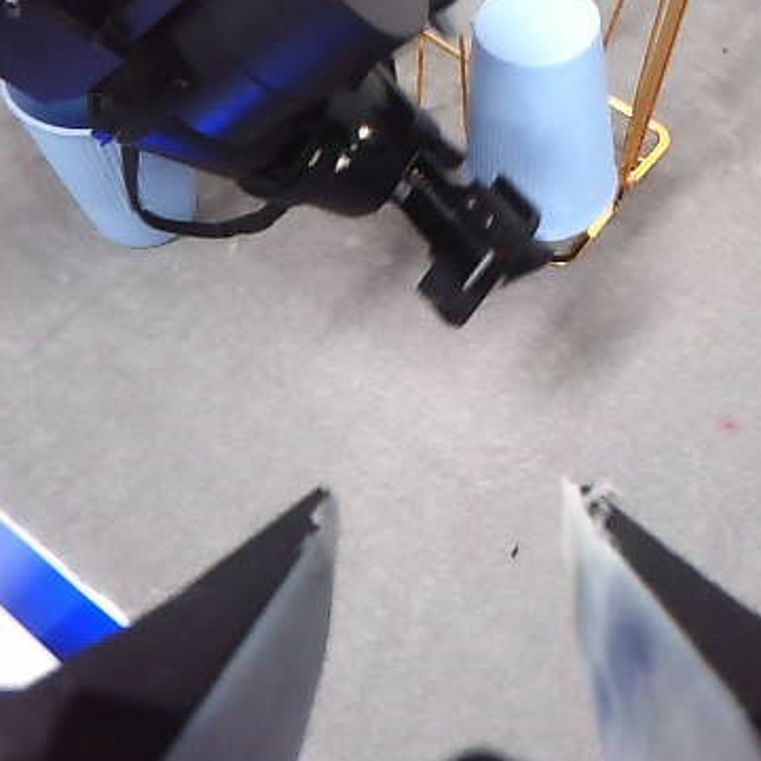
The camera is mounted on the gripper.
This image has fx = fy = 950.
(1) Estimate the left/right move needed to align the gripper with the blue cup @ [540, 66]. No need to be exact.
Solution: 0.03 m right.
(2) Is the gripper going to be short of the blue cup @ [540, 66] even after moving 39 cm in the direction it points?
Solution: No.
